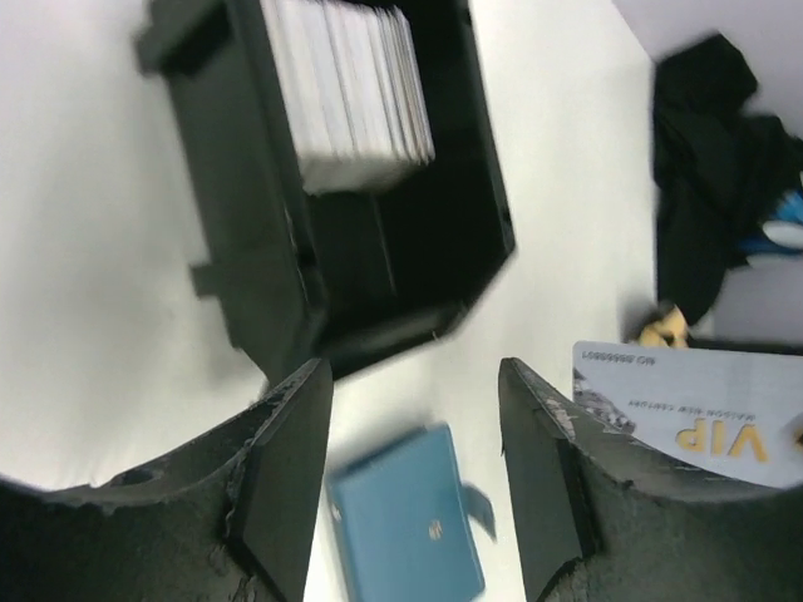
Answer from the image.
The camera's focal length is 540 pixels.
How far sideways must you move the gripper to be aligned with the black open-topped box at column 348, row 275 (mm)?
Just about 35 mm left.
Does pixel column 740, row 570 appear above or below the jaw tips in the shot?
Pixel column 740, row 570 appears below the jaw tips in the shot.
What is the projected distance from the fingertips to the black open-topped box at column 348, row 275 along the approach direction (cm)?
Something like 10.7 cm.
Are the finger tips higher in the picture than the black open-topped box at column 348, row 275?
No.
